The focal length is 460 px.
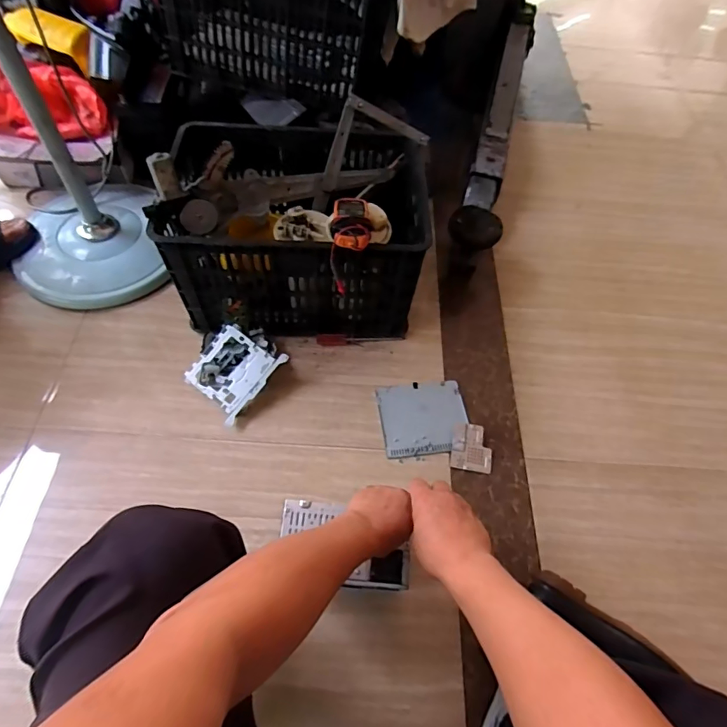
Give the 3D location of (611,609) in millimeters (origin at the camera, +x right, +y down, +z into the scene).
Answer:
(425, 423, 786)

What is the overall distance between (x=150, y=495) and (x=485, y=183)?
42.15 inches

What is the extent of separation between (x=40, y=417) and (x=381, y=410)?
2.225 feet

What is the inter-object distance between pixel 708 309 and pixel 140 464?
1.338 metres

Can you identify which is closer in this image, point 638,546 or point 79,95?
point 638,546

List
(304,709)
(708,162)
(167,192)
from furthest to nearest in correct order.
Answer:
(708,162)
(167,192)
(304,709)

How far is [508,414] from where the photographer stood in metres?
0.957

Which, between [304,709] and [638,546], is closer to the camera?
[304,709]

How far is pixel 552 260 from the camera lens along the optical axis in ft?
4.055

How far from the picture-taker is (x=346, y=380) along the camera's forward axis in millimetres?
981

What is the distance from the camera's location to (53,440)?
89.9 centimetres

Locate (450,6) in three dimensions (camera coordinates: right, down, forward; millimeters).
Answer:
(204, -835, 1070)

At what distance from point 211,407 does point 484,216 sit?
0.746 meters

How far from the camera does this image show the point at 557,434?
963 millimetres

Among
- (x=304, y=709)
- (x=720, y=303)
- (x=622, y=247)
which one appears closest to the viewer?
(x=304, y=709)

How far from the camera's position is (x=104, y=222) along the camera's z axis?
1.107m

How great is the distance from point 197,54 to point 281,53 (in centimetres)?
20.7

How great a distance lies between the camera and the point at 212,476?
2.793ft

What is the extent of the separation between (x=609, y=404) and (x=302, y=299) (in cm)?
69.5

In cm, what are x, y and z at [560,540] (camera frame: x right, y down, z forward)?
(36.0, 32.4, 83.7)

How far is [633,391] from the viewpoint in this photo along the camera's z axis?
99.3cm

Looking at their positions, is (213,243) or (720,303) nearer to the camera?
(213,243)

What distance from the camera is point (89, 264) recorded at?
1115 millimetres
